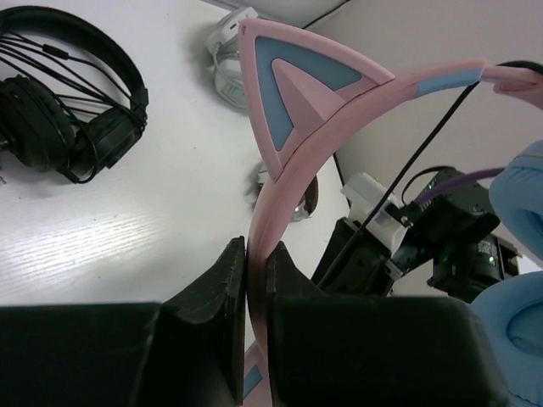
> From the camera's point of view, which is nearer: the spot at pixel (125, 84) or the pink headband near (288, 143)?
Looks like the pink headband near (288, 143).
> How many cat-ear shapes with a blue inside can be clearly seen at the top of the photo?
One.
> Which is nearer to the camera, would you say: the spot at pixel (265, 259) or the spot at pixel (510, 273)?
It's the spot at pixel (265, 259).
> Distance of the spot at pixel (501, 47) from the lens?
Somewhere near 28.8 inches.
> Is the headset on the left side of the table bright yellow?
No, it's black.
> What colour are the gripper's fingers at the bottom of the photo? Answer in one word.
Black
